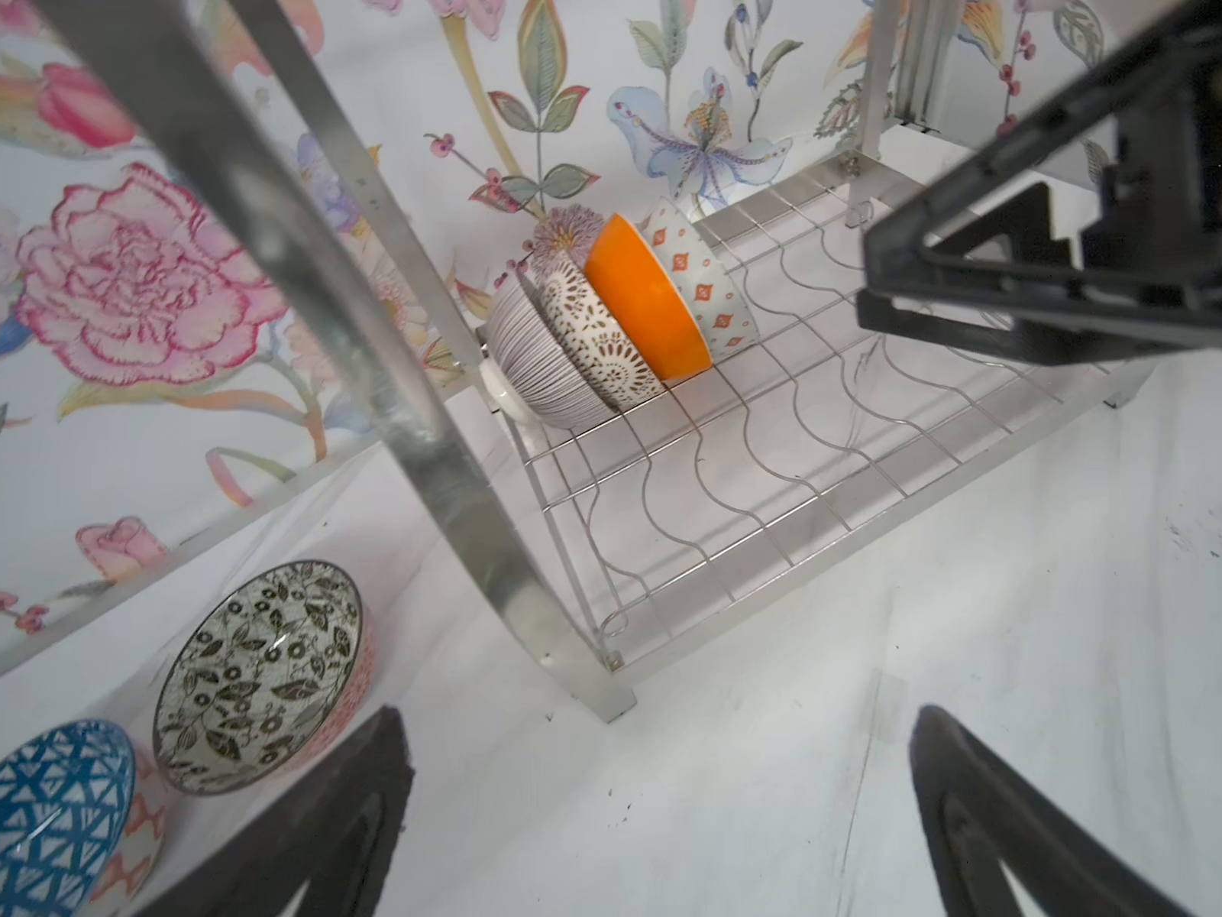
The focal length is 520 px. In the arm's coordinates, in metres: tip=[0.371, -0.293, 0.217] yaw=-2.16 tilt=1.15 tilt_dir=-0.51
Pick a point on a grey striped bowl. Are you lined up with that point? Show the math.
Grey striped bowl: pixel (525, 358)
Spot straight below the gripper: (729, 831)
Gap right in the picture ≈ -0.092 m
Gap up in the picture ≈ 0.210 m
Picture right, in the arm's axes = (cos(yaw), sin(yaw)) = (cos(-2.16), sin(-2.16)) = (-0.556, -0.831)
Picture up, in the arm's axes = (-sin(yaw), cos(yaw)) = (0.831, -0.556)
Move = gap right × picture right + gap up × picture up = -0.092 × (-0.556, -0.831) + 0.210 × (0.831, -0.556) = (0.226, -0.040) m
Target = tip + move = (0.371, -0.293) + (0.226, -0.040) = (0.597, -0.333) m
Distance to move = √(0.226² + (-0.040)²) = 0.230 m
Lined up (within 0.02 m)? 0.230 ≥ 0.02, so no
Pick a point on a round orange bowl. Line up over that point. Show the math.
Round orange bowl: pixel (644, 298)
Spot straight below the gripper: (729, 831)
Gap right in the picture ≈ -0.021 m
Gap up in the picture ≈ 0.241 m
Picture right, in the arm's axes = (cos(yaw), sin(yaw)) = (cos(-2.16), sin(-2.16)) = (-0.556, -0.831)
Picture up, in the arm's axes = (-sin(yaw), cos(yaw)) = (0.831, -0.556)
Move = gap right × picture right + gap up × picture up = -0.021 × (-0.556, -0.831) + 0.241 × (0.831, -0.556) = (0.212, -0.117) m
Target = tip + move = (0.371, -0.293) + (0.212, -0.117) = (0.583, -0.410) m
Distance to move = √(0.212² + (-0.117)²) = 0.242 m
Lined up to begin with (within 0.02 m)? 0.242 ≥ 0.02, so no
